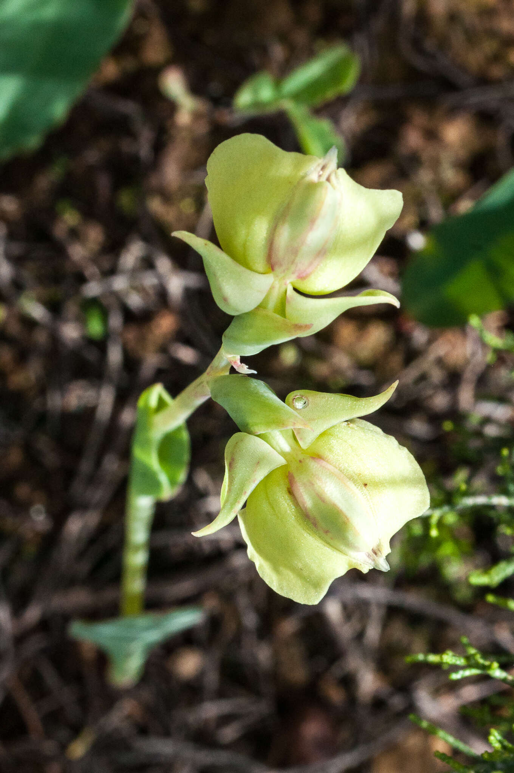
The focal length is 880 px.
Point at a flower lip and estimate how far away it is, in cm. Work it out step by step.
Pixel: (335, 509)
Edges: (293, 455), (384, 570)
Apparent span = √((384 - 293)² + (570 - 455)²) = 147 px
Real span ≈ 1.2 cm
Distance = focal length · real span / apparent span = 880 · 1.2 / 147 = 7.2 cm
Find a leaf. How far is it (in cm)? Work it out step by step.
Pixel: (133, 639)
Edges: (73, 638), (203, 616)
Apparent span = √((203 - 73)² + (638 - 616)²) = 132 px
Real span ≈ 1.5 cm
Distance = focal length · real span / apparent span = 880 · 1.5 / 132 = 10.0 cm
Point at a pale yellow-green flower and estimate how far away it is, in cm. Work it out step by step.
Pixel: (313, 485)
Edges: (237, 376), (383, 570)
Apparent span = √((383 - 237)² + (570 - 376)²) = 243 px
Real span ≈ 2.0 cm
Distance = focal length · real span / apparent span = 880 · 2.0 / 243 = 7.2 cm
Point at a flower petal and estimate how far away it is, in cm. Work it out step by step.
Pixel: (288, 544)
Edges: (254, 490), (322, 597)
Apparent span = √((322 - 254)² + (597 - 490)²) = 127 px
Real span ≈ 1.0 cm
Distance = focal length · real span / apparent span = 880 · 1.0 / 127 = 6.9 cm
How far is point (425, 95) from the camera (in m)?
0.133
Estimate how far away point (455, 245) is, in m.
0.108
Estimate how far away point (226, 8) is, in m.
0.132
